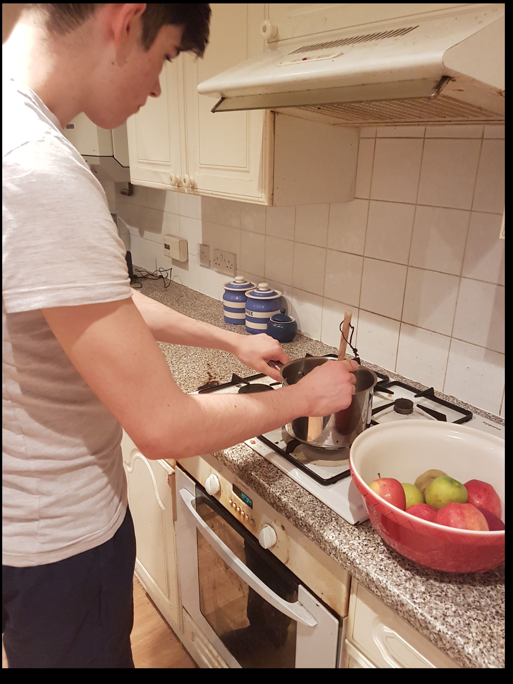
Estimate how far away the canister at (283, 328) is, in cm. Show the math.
Edge pixels: (285, 309), (268, 335)
Real size ≈ 10.3 cm
Apparent size = √((285 − 268)² + (335 − 309)²) = 31 px
Focal length ≈ 500 px
Depth = focal length × real size / apparent size = 500 × 10.3 / 31 = 166.1 cm
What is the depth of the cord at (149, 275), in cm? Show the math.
Edge pixels: (131, 279), (171, 279)
Real size ≈ 18.5 cm
Apparent size = 171 − 131 = 40 px
Depth = focal length × real size / apparent size = 500 × 18.5 / 40 = 231.2 cm
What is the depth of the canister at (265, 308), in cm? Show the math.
Edge pixels: (263, 282), (263, 332)
Real size ≈ 17.2 cm
Apparent size = 332 − 282 = 50 px
Depth = focal length × real size / apparent size = 500 × 17.2 / 50 = 172.0 cm
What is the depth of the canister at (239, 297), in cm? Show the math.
Edge pixels: (242, 276), (229, 323)
Real size ≈ 18.0 cm
Apparent size = √((242 − 229)² + (323 − 276)²) = 49 px
Depth = focal length × real size / apparent size = 500 × 18.0 / 49 = 183.7 cm
